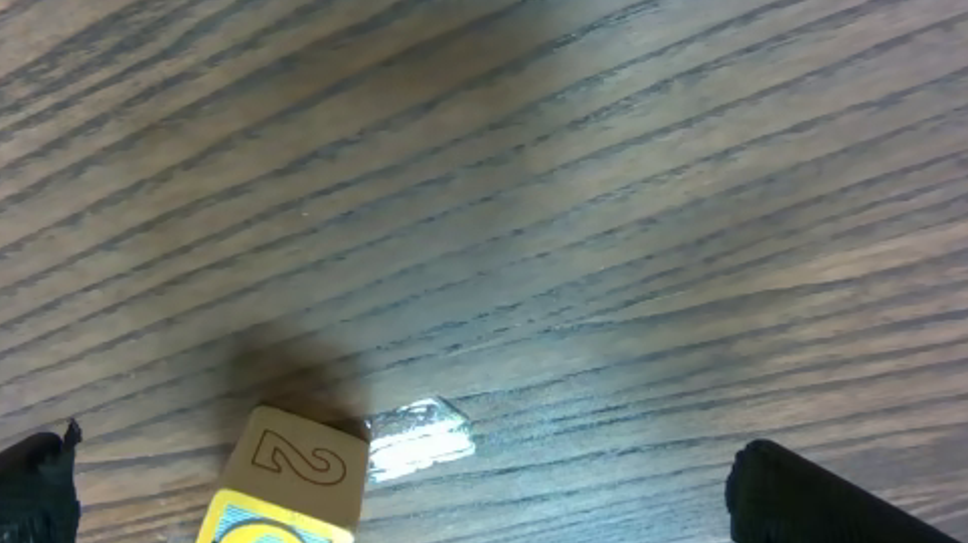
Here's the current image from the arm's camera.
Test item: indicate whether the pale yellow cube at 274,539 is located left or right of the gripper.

Left

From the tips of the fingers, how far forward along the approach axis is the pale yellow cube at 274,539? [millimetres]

22 millimetres

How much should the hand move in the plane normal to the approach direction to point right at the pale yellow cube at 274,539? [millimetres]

29 millimetres left, 40 millimetres down

